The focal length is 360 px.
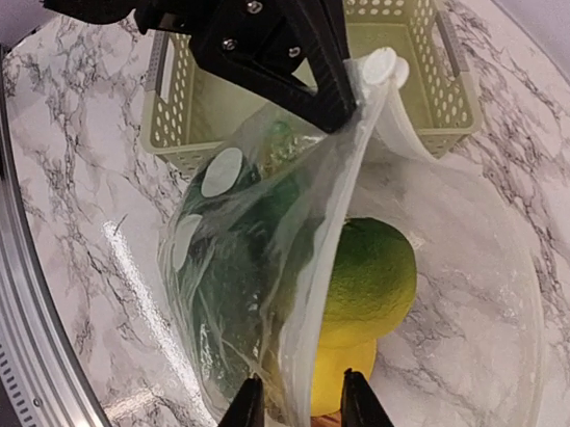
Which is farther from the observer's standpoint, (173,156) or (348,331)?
(173,156)

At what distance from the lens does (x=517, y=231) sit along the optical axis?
1.068 feet

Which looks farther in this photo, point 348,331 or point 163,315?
point 163,315

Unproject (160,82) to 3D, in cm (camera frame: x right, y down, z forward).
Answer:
(-11.7, -12.3, 30.9)

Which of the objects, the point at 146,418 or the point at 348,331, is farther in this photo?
the point at 146,418

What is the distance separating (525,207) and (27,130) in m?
0.634

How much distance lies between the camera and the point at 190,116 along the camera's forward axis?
1.227 ft

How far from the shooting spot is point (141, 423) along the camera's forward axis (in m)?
0.304

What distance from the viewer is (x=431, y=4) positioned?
1.030 ft

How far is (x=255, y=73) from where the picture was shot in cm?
14.5

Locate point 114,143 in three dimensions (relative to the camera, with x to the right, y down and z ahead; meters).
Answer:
(-0.199, -0.081, 0.382)

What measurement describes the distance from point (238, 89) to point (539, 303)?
1.323 feet

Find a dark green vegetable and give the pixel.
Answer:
(231,276)

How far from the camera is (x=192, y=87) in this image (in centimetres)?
38.4

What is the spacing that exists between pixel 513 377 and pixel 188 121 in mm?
440

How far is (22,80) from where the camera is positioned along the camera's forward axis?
0.429 meters

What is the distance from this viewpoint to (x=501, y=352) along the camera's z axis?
297 mm

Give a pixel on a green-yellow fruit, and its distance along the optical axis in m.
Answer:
(376, 267), 0.161 m

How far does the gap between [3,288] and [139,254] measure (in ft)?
0.694
